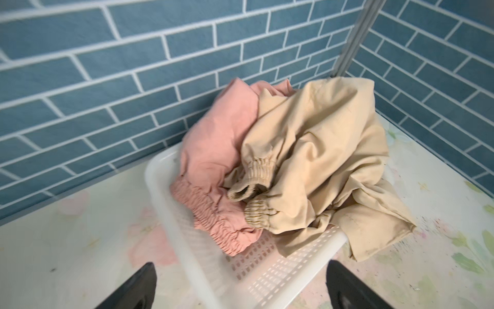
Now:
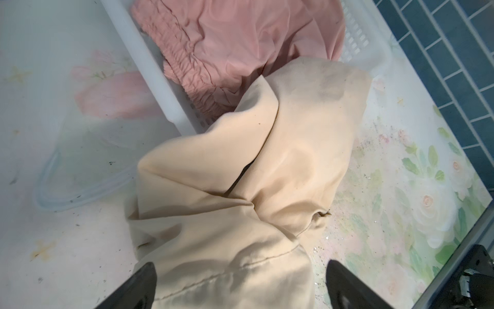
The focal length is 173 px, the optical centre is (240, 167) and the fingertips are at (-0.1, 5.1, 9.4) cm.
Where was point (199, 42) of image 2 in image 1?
[220, 201]
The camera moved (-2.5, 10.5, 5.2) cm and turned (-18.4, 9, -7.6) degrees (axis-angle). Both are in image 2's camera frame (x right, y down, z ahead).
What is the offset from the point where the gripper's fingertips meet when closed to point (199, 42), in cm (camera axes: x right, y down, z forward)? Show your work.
Match in image 1: (220, 201)
Lens distortion: small, but non-square pixels can throw off triangulation
Depth ≈ 20.3 cm
Right of the camera ≈ -4.9 cm
Down from the camera ≈ -13.7 cm
From the fingertips = (right, down, depth) - fingertips = (-4.9, -13.7, 20.3) - (-0.1, 5.1, 9.4) = (-4.8, -18.8, 10.9) cm
Would closing now pinch that exact spot? no
